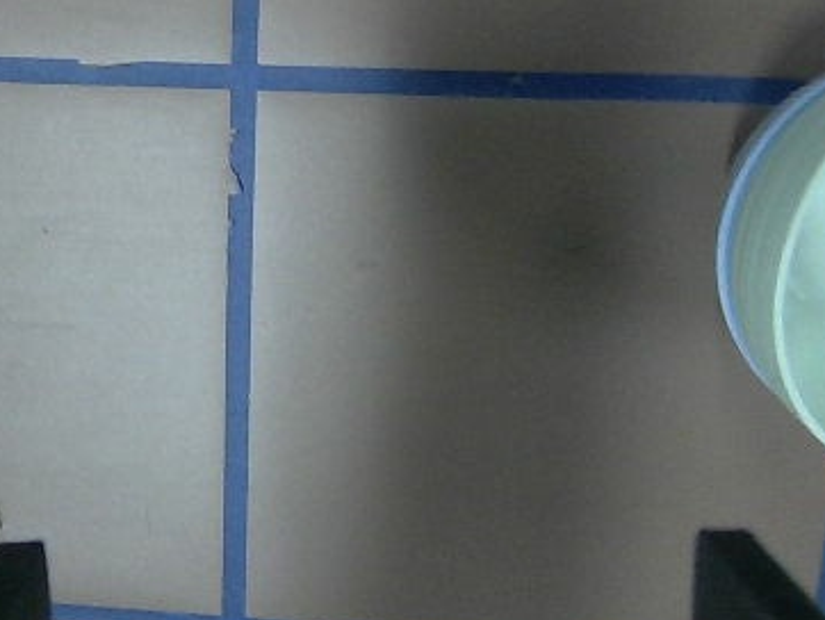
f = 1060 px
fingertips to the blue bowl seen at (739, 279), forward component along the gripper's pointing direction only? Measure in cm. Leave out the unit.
17.3

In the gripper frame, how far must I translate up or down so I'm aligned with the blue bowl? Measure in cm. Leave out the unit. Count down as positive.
-0.7

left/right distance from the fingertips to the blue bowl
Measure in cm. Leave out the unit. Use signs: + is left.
-12.9

